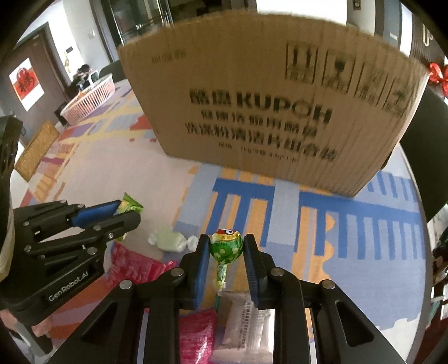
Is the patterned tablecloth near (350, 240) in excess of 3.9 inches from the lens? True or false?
true
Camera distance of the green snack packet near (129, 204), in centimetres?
14 centimetres
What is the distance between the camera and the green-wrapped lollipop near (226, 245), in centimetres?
11 centimetres
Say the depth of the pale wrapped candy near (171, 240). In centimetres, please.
14 centimetres
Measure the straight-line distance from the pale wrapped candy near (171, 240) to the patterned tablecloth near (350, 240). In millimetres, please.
162 millimetres
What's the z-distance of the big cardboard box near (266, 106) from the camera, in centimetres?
10 centimetres
